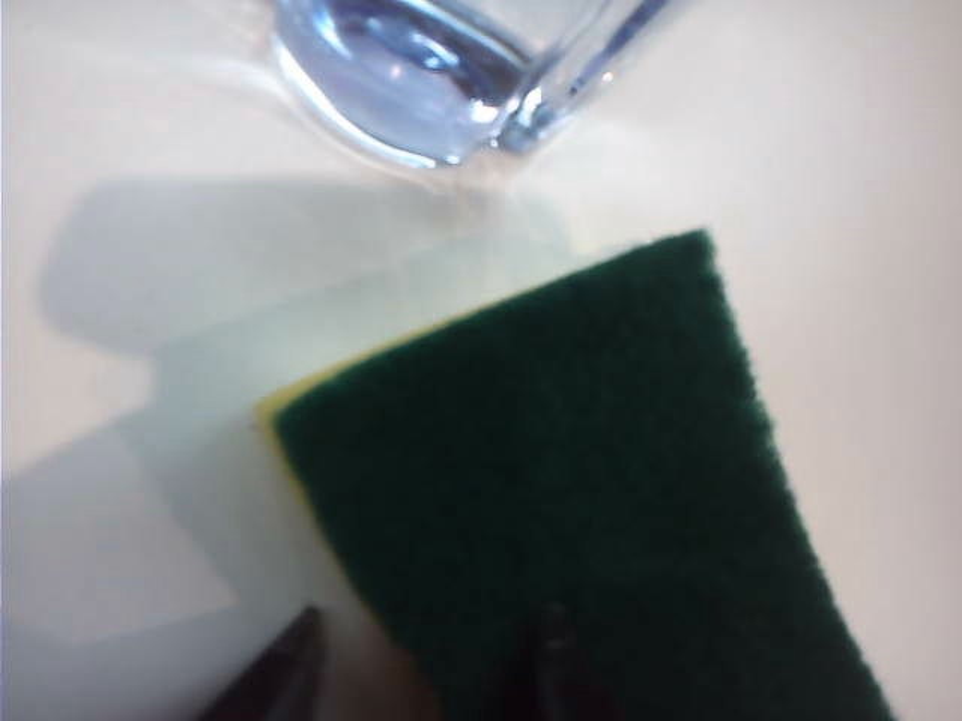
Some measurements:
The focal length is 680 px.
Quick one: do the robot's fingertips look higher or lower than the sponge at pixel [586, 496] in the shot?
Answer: Lower.
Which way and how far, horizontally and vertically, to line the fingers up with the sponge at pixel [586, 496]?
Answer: 2.4 cm to the right, 0.5 cm up.
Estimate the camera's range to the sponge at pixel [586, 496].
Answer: 11.3 cm.
